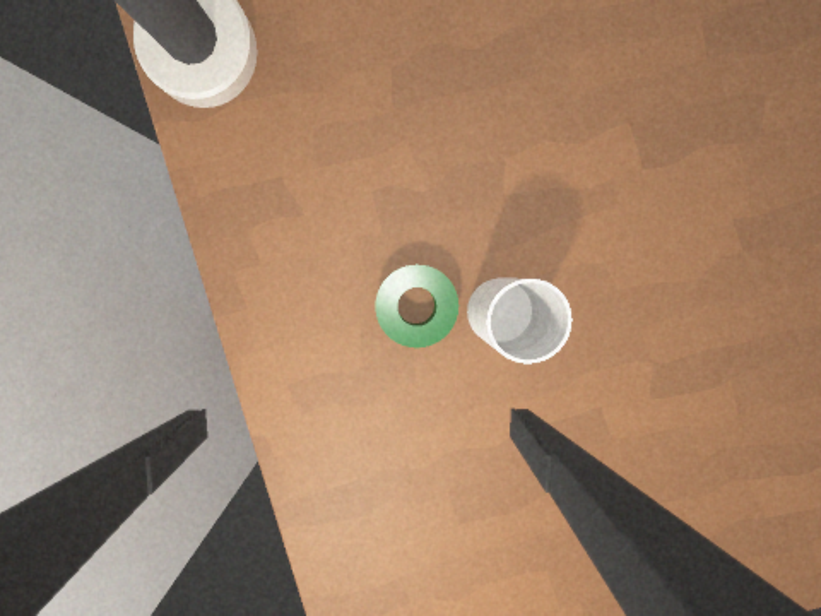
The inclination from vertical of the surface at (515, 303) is 90°.
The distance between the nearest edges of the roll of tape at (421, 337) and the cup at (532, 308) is 0.4 inches.
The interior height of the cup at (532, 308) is 2.7 inches.
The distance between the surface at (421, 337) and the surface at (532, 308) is 3.9 inches.
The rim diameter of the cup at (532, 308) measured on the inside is 2.1 inches.
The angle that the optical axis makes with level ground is 84°.
